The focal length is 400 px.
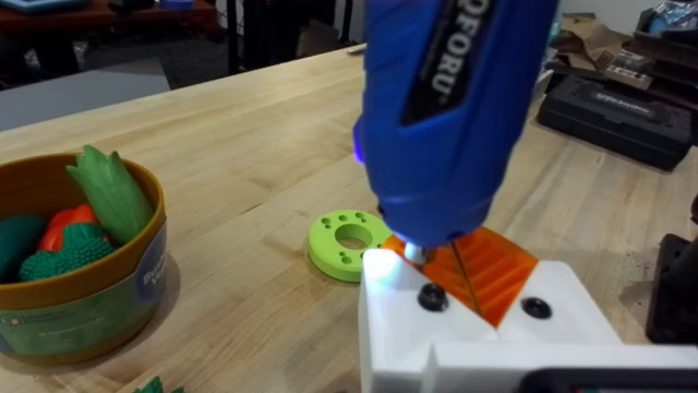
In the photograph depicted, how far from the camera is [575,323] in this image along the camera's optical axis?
9.0cm

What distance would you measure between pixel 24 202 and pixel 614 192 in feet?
2.167

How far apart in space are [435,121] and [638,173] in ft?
2.211

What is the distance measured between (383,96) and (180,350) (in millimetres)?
278

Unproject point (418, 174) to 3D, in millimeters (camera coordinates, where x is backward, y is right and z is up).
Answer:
(-91, 17, 6)

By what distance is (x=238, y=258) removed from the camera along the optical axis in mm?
369

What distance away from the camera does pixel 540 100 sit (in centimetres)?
75.8

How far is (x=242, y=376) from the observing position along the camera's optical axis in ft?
0.939

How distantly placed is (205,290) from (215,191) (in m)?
0.136

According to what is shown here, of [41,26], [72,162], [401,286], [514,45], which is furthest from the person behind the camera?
[41,26]

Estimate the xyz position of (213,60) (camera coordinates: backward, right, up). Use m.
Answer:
(-2.633, -0.879, 0.926)

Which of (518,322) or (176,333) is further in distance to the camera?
(176,333)

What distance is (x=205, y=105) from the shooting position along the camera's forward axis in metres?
0.588

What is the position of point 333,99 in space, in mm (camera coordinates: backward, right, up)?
(-668, -21, 169)

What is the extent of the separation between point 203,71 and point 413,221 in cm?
267.3

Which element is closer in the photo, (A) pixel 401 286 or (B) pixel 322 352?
(A) pixel 401 286

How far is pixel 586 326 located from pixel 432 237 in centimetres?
3.9

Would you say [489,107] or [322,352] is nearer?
[489,107]

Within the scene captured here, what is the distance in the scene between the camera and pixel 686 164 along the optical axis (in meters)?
0.650

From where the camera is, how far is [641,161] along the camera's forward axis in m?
0.634

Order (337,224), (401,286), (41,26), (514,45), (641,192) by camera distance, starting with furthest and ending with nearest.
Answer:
(41,26), (641,192), (337,224), (401,286), (514,45)

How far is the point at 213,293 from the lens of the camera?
336 millimetres

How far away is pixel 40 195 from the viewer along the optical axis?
0.964 feet
